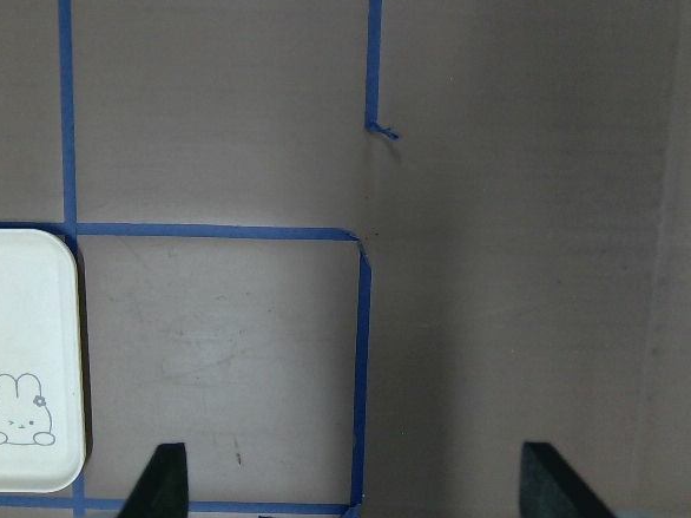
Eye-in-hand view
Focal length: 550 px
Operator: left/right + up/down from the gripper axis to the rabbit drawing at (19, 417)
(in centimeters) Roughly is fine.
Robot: 27 cm left / 11 cm down.
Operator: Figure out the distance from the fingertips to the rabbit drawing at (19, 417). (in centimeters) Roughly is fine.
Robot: 41 cm.
